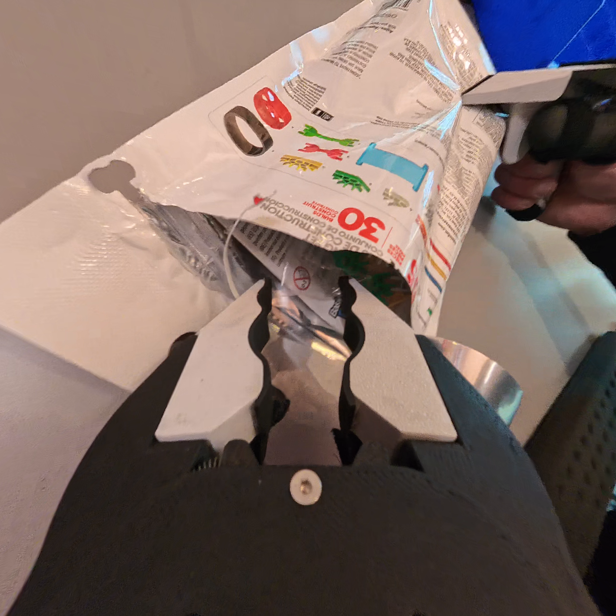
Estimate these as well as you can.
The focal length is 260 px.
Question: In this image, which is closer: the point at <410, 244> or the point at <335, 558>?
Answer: The point at <335, 558>

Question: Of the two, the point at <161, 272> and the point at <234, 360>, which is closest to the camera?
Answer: The point at <234, 360>

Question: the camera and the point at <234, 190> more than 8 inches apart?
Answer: No

